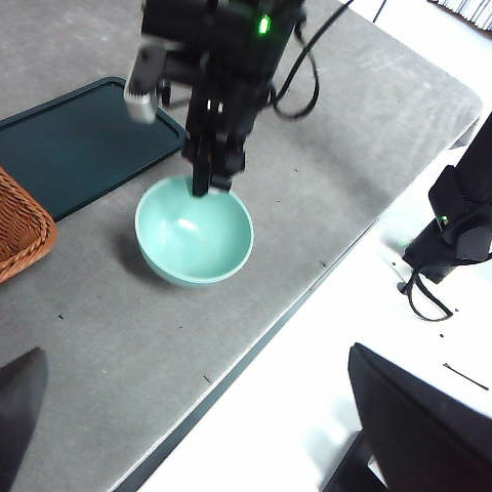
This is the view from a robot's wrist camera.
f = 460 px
Give the 3D distance separating the tray located at (69, 144) and the wicker basket located at (17, 220).
Around 17.2 cm.

Quick check: width of the bowl?
Best guess: 12.8 cm.

